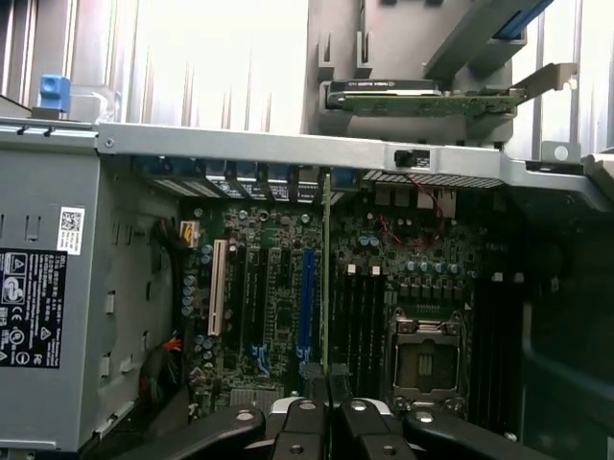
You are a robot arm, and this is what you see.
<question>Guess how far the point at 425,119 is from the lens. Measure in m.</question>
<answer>Roughly 0.375m from the viewpoint.</answer>
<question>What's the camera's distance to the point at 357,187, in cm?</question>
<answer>It's 25.1cm away.</answer>
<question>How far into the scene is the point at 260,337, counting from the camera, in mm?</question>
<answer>346mm.</answer>
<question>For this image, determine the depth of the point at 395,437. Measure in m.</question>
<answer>The depth is 0.084m.</answer>
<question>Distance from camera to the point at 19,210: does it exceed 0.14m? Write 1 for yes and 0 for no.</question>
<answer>1</answer>
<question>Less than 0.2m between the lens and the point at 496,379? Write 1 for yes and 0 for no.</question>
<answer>0</answer>
